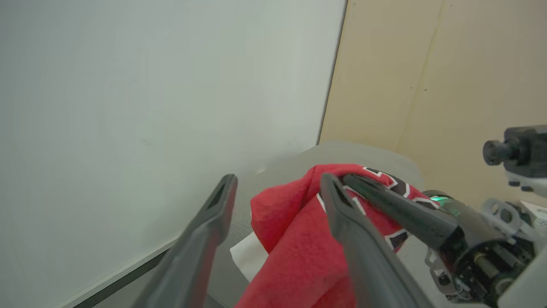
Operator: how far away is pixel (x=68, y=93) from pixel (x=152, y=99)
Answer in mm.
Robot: 171 mm
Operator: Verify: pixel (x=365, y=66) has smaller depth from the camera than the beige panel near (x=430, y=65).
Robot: No
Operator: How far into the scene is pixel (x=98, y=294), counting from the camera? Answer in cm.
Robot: 53.8 cm
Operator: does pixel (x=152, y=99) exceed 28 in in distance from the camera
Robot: No
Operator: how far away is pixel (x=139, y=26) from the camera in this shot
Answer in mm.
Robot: 457 mm
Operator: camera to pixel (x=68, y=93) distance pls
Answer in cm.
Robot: 39.0 cm
